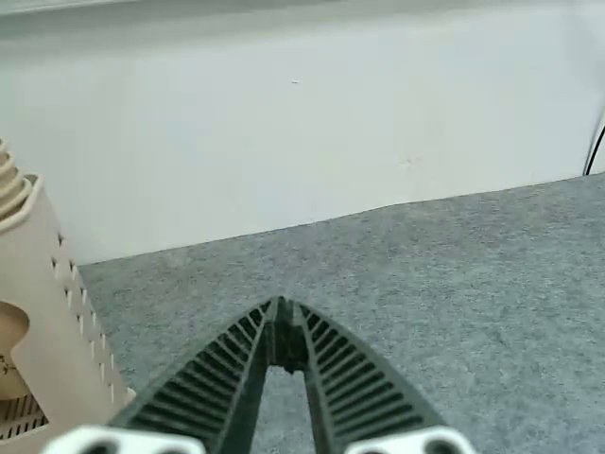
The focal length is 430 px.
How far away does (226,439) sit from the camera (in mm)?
80

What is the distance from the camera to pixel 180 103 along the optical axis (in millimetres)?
415

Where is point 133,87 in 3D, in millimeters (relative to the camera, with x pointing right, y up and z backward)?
(-168, 131, -402)

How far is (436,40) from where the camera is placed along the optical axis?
0.434m

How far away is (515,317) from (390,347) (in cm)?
9.7

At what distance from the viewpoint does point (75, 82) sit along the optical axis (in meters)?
0.391

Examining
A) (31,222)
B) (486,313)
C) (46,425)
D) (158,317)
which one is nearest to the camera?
(31,222)

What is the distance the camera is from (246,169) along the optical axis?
45.5 cm

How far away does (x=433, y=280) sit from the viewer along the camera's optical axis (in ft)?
1.202

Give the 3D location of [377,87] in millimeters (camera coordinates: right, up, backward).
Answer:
(67, 145, -444)

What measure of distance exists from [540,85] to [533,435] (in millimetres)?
388

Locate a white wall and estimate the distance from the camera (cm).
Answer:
[302,114], 44.2 cm

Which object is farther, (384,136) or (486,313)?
(384,136)

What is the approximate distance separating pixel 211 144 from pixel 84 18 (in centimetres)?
15.0

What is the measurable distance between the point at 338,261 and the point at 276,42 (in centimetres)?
21.8

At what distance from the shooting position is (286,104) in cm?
43.4

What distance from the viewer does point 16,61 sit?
1.227 ft

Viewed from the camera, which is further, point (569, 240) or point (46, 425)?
point (569, 240)
